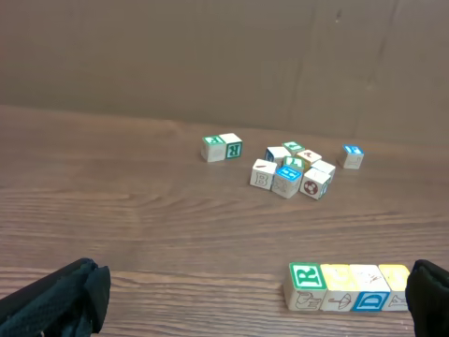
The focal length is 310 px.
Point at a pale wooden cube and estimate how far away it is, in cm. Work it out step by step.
Pixel: (304, 286)
Opposite edges: (304, 263), (304, 310)
Size in pixels = 310 - 263 = 47 px
True size ≈ 4.1 cm
Depth = focal length × true size / size in pixels = 310 × 4.1 / 47 = 27.0 cm
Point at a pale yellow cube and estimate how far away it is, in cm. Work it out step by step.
Pixel: (340, 299)
Opposite edges: (339, 311), (340, 265)
Size in pixels = √((340 - 339)² + (311 - 265)²) = 46 px
True size ≈ 4.1 cm
Depth = focal length × true size / size in pixels = 310 × 4.1 / 46 = 27.6 cm
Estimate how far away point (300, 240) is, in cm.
35.8
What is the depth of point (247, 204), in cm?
40.4
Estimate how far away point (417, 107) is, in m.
0.621
